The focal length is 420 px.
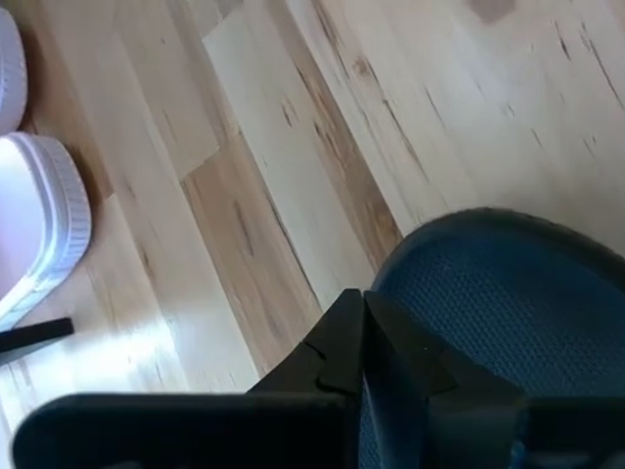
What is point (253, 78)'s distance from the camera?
0.608 feet

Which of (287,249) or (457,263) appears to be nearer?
(457,263)

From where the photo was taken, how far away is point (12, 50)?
246mm

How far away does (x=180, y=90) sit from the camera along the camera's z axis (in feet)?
0.676

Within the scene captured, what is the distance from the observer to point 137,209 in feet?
0.737

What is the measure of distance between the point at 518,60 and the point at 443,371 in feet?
0.379

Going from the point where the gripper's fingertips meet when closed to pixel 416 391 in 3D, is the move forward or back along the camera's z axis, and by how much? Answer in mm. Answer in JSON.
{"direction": "back", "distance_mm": 47}

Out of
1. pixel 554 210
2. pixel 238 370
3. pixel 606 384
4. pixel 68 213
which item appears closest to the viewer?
pixel 606 384

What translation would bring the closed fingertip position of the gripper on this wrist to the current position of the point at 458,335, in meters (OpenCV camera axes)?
(0.031, 0.012, 0.021)

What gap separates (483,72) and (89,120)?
20.8 cm

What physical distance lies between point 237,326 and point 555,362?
131mm

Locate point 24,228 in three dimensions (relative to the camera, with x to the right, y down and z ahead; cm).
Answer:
(-15.5, -0.3, 23.2)

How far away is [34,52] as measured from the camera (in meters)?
0.261

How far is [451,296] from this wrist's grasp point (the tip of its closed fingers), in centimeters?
3.4

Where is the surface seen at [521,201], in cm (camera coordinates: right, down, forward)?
(6.9, -1.1, 13.6)

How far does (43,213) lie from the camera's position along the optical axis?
21.9 cm

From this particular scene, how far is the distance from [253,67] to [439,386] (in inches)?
6.42

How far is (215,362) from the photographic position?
0.670 feet

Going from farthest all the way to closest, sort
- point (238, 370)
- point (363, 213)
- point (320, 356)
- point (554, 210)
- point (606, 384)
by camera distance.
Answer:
point (238, 370)
point (363, 213)
point (554, 210)
point (606, 384)
point (320, 356)

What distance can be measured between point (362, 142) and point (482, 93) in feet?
0.150

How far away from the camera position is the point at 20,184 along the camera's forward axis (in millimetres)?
223

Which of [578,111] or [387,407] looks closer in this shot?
[387,407]

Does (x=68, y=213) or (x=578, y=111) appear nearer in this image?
(x=578, y=111)

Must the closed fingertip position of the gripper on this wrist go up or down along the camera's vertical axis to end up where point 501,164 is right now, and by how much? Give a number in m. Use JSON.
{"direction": "up", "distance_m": 0.043}

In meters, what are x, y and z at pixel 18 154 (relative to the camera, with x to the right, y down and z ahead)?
(-0.150, -0.041, 0.221)

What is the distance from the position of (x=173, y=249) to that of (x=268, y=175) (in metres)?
0.067

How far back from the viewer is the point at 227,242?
197 millimetres
